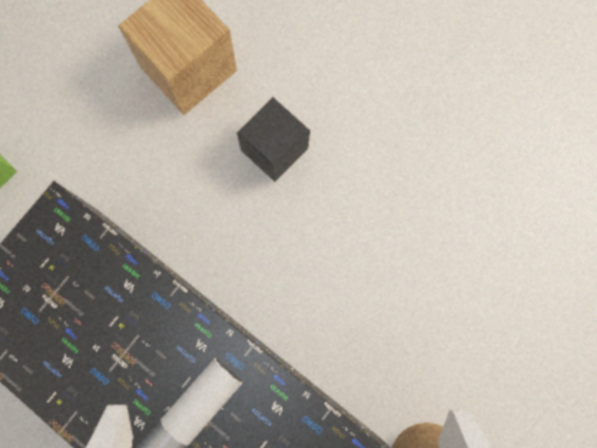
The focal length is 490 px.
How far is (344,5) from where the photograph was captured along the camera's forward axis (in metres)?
0.367

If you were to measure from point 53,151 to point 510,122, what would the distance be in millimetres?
314

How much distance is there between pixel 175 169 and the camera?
337 mm

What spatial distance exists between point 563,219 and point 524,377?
0.105m

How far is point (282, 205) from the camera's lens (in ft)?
1.095

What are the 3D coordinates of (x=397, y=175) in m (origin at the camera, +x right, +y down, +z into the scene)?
(0.065, -0.032, 0.341)

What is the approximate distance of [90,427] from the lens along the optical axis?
23.6 centimetres

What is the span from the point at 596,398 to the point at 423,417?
107 mm

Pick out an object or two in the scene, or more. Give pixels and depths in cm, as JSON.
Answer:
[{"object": "battery", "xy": [182, 422], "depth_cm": 22.1}, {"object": "box", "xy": [142, 352], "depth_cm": 24.5}, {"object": "cube", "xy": [274, 139], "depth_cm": 30.9}]

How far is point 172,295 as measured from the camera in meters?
0.252

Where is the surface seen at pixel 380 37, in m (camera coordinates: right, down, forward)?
(0.055, -0.129, 0.362)

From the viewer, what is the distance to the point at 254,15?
364 mm

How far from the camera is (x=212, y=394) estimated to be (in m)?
0.225

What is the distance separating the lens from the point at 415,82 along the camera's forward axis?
0.356 m

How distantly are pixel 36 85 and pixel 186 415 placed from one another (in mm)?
265
